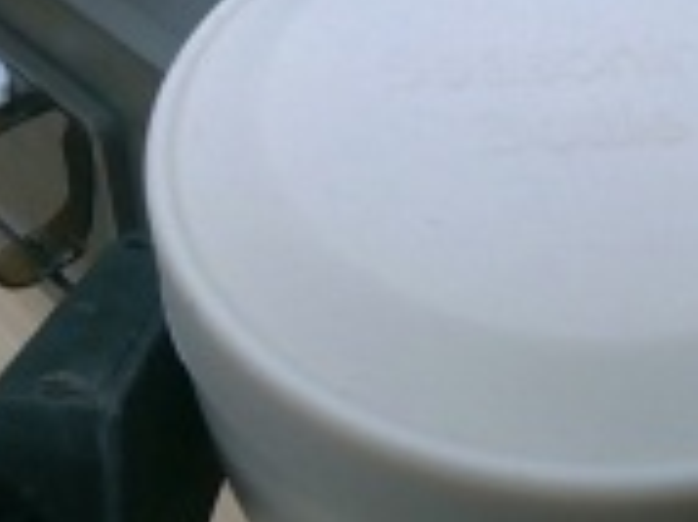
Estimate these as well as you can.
* **range the point at x=690, y=7 to the point at x=26, y=431 (inches):** 2
* **range the point at x=163, y=56 to the point at x=695, y=56 (inches):** 5
* **range the point at x=651, y=70 to the point at x=7, y=178 (inches):** 9
* **measured depth of the point at x=7, y=178 (inches):** 11
